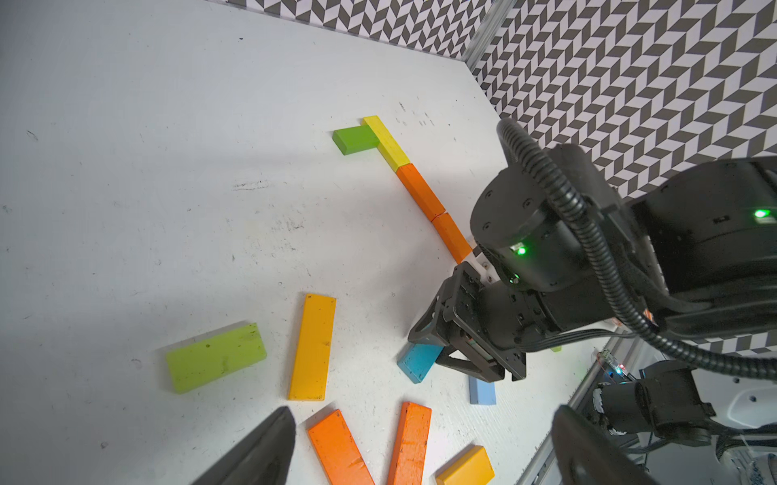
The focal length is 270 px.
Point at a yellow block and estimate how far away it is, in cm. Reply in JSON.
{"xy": [311, 361], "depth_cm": 24.4}
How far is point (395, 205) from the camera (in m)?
0.39
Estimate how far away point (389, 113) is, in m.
0.48
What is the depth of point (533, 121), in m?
0.69
